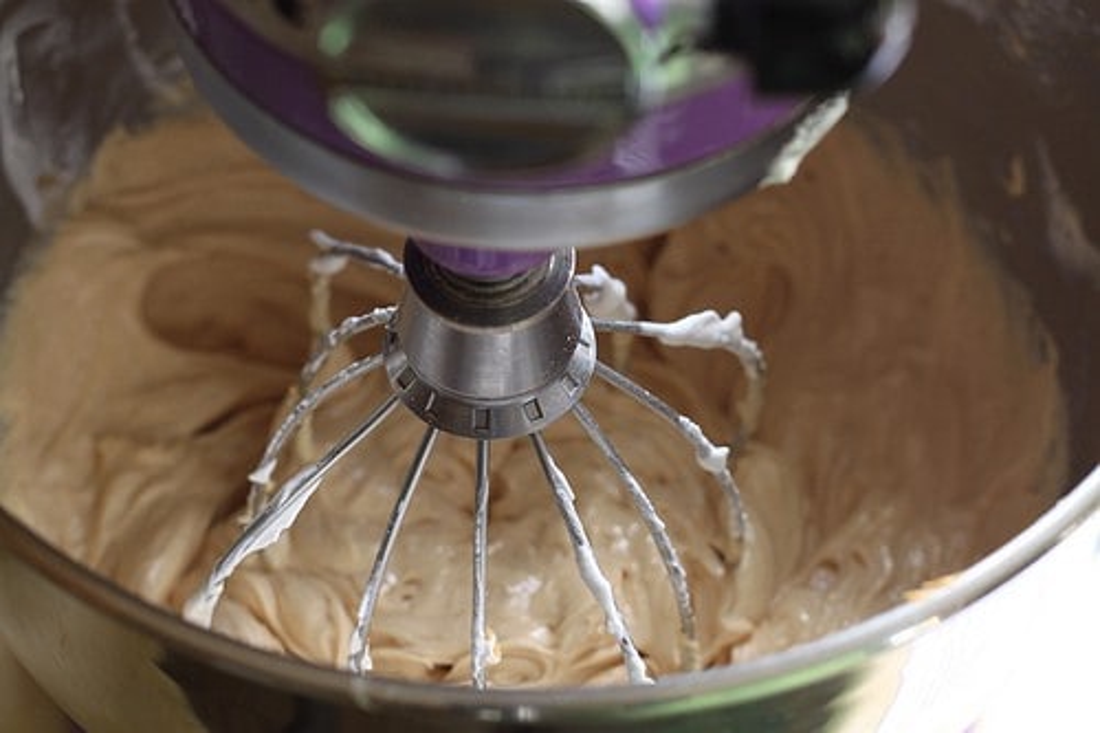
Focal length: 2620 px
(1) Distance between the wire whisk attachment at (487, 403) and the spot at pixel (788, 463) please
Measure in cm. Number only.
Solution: 18.1
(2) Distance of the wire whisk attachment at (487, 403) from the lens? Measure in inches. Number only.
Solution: 21.5
